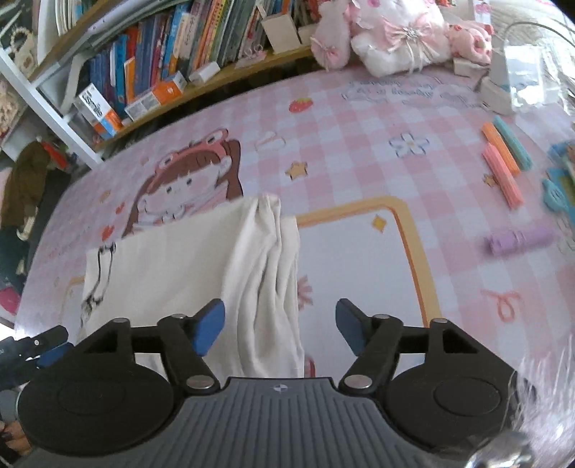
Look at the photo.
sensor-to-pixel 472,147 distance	221 millimeters.
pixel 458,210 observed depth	196 millimeters.
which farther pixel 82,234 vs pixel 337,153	Pixel 82,234.
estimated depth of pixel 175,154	420 millimeters.
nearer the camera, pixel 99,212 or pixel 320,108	Pixel 320,108.
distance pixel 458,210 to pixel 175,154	418 millimeters.
